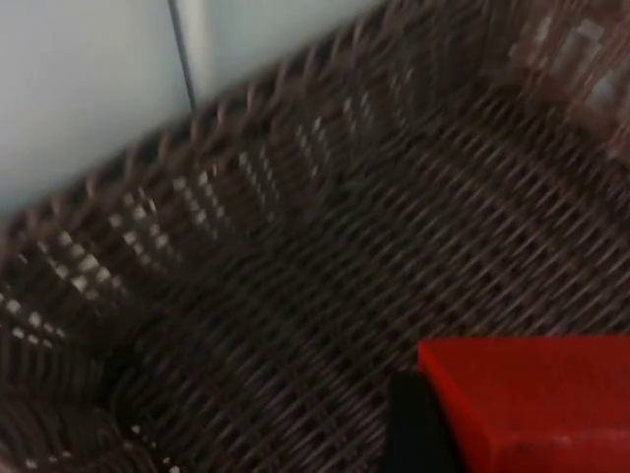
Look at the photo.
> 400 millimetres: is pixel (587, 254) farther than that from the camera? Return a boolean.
false
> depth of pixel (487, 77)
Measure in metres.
roughly 0.269 metres
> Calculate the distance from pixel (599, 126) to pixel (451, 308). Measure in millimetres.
roughly 106 millimetres
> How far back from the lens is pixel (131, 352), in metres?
roughly 0.217 metres
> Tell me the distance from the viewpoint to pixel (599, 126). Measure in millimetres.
roughly 260 millimetres
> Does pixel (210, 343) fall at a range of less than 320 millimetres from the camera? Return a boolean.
true
